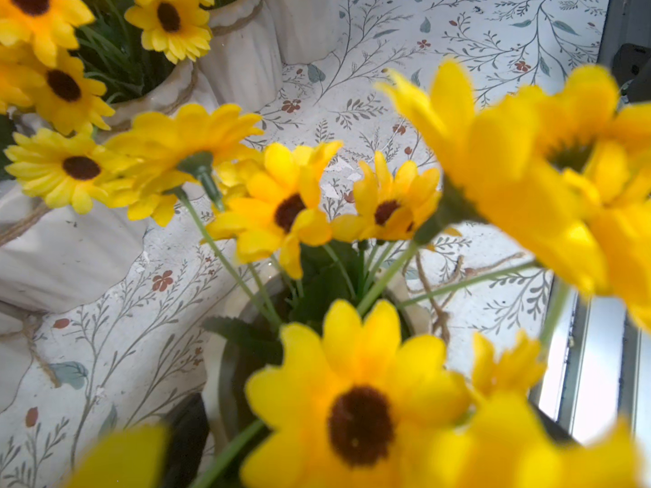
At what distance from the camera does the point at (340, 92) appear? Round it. I'd estimate 29 cm.
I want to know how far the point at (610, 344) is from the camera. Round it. About 17 cm from the camera.
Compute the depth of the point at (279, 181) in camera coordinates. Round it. It's about 10 cm away.
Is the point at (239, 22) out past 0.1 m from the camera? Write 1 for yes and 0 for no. 1
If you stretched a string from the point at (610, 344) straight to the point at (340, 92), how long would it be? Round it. Roughly 28 cm in a straight line.
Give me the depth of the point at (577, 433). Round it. It's roughly 15 cm from the lens.
